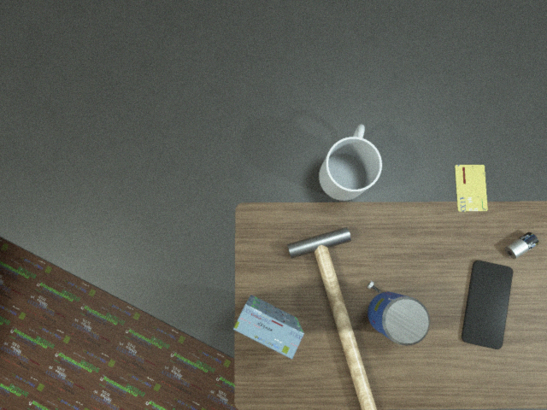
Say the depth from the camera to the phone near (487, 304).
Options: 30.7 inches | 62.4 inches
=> 30.7 inches
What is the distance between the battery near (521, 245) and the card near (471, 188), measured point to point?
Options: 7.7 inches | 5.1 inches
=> 5.1 inches
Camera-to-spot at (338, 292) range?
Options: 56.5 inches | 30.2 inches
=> 30.2 inches
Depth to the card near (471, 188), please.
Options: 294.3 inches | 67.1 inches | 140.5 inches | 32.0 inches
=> 32.0 inches
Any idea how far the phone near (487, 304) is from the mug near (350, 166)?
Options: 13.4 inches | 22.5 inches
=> 13.4 inches
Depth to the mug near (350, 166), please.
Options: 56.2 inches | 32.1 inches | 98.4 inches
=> 32.1 inches
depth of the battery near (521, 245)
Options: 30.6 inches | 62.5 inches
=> 30.6 inches
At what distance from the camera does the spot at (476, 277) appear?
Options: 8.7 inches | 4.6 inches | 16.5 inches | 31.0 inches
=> 31.0 inches
